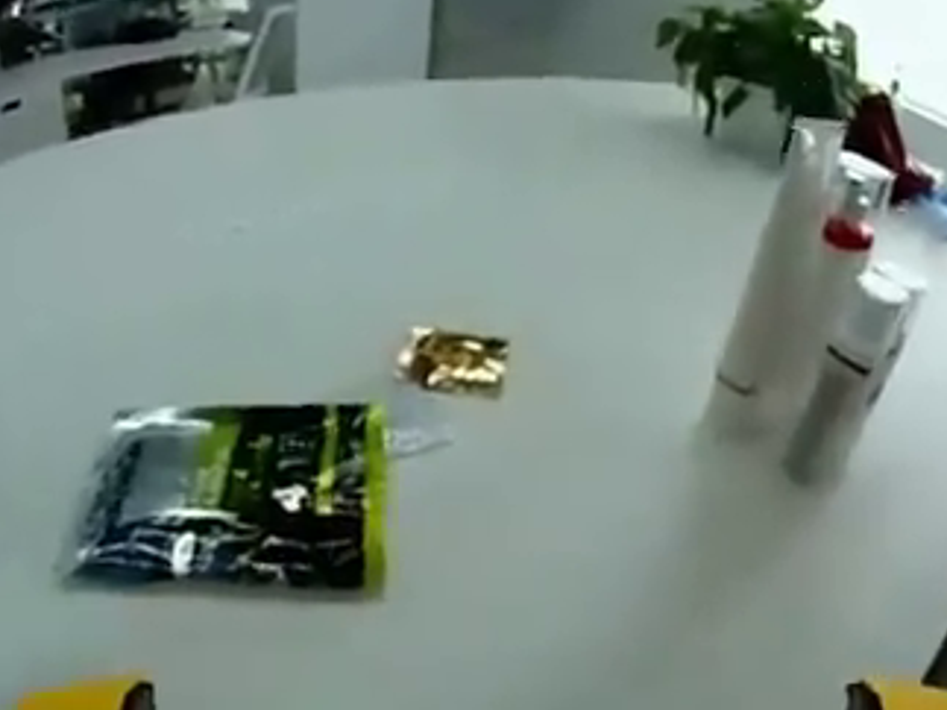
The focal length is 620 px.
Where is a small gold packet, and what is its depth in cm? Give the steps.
Position in the image: (444, 359)
Endpoints: (401, 354), (505, 370)
Apparent size = sqrt((505 - 401)^2 + (370 - 354)^2) = 105 px
True size: about 6.6 cm
Distance = focal length * true size / apparent size = 620 * 6.6 / 105 = 39.0 cm
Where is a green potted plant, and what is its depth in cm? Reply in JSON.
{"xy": [763, 66], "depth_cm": 82.0}
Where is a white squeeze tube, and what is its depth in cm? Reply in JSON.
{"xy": [763, 350], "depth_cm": 31.9}
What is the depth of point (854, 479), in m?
0.334
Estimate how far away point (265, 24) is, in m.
1.432
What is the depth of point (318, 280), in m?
0.450
